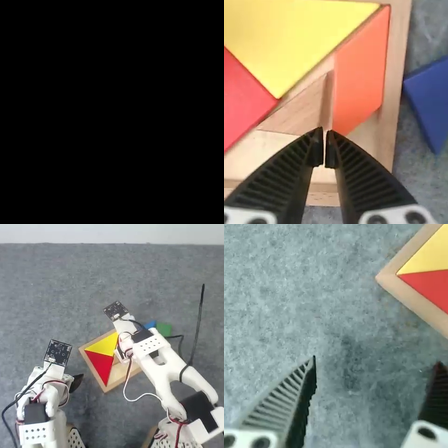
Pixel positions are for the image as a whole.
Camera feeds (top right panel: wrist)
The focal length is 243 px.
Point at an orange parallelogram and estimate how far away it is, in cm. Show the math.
Location: (359, 73)
Endpoints: (334, 68), (384, 72)
Apparent span = √((384 - 334)² + (72 - 68)²) = 50 px
True span ≈ 2.6 cm
Depth = focal length · true span / apparent span = 243 · 2.6 / 50 = 12.6 cm
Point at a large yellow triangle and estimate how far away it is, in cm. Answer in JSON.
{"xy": [281, 35], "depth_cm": 12.1}
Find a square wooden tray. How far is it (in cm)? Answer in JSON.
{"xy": [400, 65], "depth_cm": 12.4}
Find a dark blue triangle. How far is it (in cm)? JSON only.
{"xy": [439, 97], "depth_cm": 12.7}
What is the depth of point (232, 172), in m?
0.14
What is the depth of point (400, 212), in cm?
7.4
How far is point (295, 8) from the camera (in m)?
0.12
